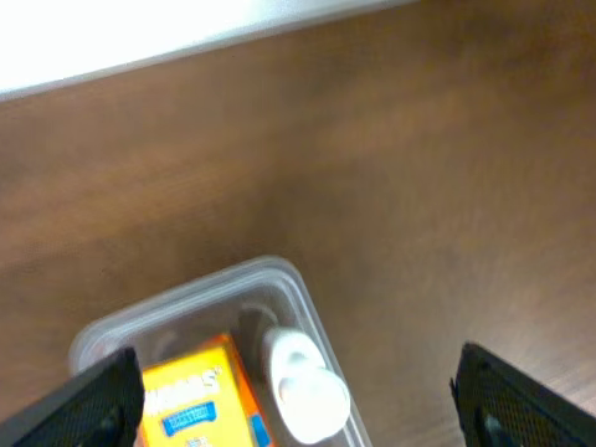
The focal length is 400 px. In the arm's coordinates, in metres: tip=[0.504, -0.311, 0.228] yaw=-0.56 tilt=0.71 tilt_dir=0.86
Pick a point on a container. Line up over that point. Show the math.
Container: pixel (245, 306)
Where the gripper would land: (264, 336)
Error right in the image ≈ -0.016 m
Error up in the image ≈ 0.024 m
Image right, in the arm's axes = (cos(yaw), sin(yaw)) = (cos(-0.56), sin(-0.56)) = (0.847, -0.531)
Image up, in the arm's axes = (-sin(yaw), cos(yaw)) = (0.531, 0.847)
Move = error right * image right + error up * image up = -0.016 * (0.847, -0.531) + 0.024 * (0.531, 0.847) = (-0.001, 0.029) m
Target = tip + move = (0.504, -0.311) + (-0.001, 0.029) = (0.503, -0.282) m
Length of the move = sqrt((-0.001)^2 + 0.029^2) = 0.029 m
Lined up to begin with (within 0.02 m)? 0.029 >= 0.02, so no
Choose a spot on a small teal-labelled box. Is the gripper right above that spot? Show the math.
Small teal-labelled box: pixel (198, 415)
Where the gripper would land: (264, 336)
Error right in the image ≈ -0.038 m
Error up in the image ≈ -0.041 m
Image right, in the arm's axes = (cos(yaw), sin(yaw)) = (cos(-0.56), sin(-0.56)) = (0.847, -0.531)
Image up, in the arm's axes = (-sin(yaw), cos(yaw)) = (0.531, 0.847)
Move = error right * image right + error up * image up = -0.038 * (0.847, -0.531) + (-0.041) * (0.531, 0.847) = (-0.054, -0.015) m
Target = tip + move = (0.504, -0.311) + (-0.054, -0.015) = (0.450, -0.326) m
Length of the move = sqrt((-0.054)^2 + (-0.015)^2) = 0.056 m
Lined up (within 0.02 m)? 0.056 >= 0.02, so no
